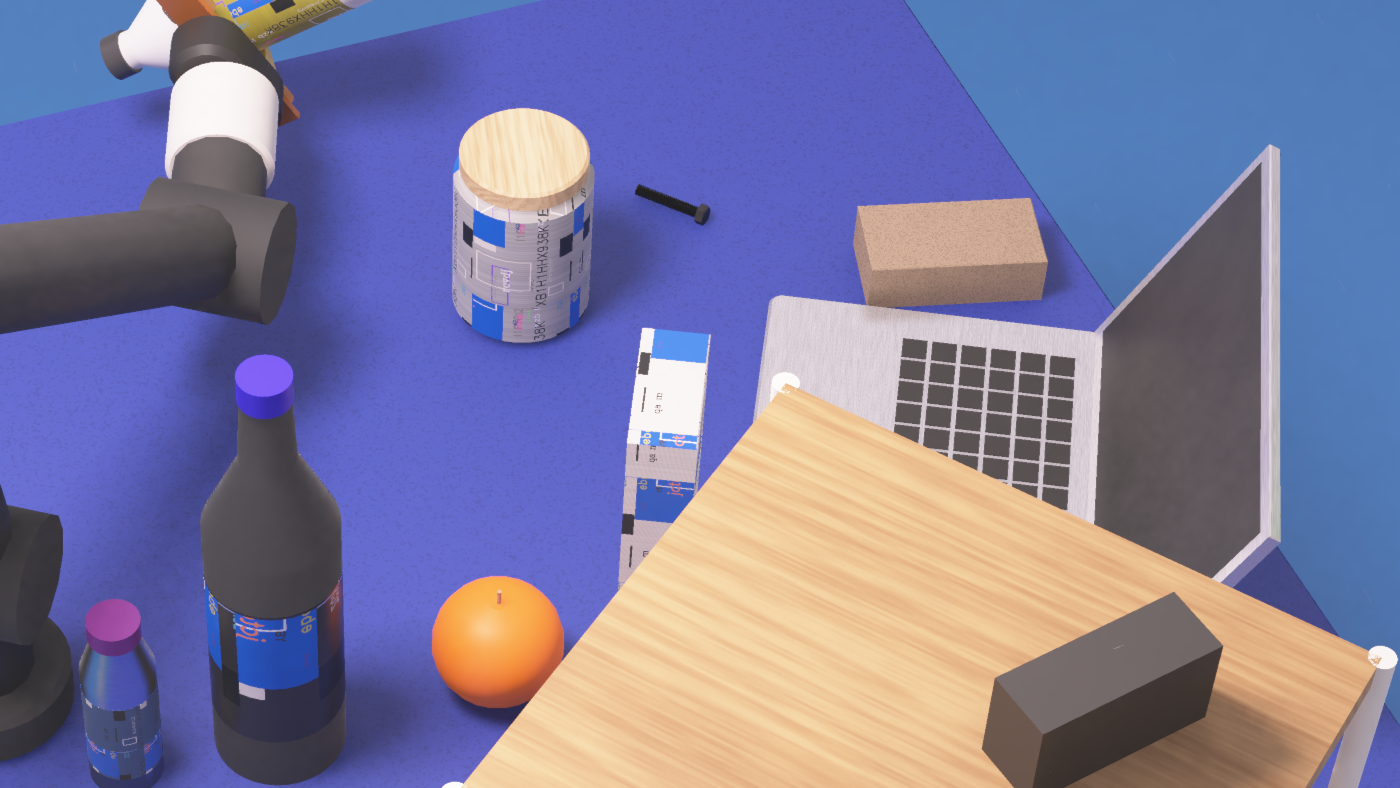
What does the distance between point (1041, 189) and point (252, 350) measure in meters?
1.398

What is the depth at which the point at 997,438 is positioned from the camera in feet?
7.456

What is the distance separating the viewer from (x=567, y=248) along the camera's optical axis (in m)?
2.269

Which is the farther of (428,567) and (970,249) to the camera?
(970,249)

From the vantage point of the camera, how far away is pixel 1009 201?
2.386m

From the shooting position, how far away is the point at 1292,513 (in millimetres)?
3275

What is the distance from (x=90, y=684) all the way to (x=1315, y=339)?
1712 mm

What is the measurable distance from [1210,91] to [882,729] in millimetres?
2390

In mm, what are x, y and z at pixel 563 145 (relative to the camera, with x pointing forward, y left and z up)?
(2259, 85, 155)

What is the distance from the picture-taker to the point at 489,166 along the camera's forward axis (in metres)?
2.242

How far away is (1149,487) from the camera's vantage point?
2.165m

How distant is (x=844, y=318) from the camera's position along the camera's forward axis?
2.338 m

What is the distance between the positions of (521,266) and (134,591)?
1.038ft

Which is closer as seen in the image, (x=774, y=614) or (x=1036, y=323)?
(x=774, y=614)

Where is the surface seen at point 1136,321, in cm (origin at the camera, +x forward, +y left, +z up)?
(228.7, -27.5, 4.6)

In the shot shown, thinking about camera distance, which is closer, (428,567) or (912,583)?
(912,583)

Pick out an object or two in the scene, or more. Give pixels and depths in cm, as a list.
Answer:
- jar (522, 225): 223.9 cm
- bolt (675, 204): 240.6 cm

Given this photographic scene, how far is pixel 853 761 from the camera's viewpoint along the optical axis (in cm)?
134.1
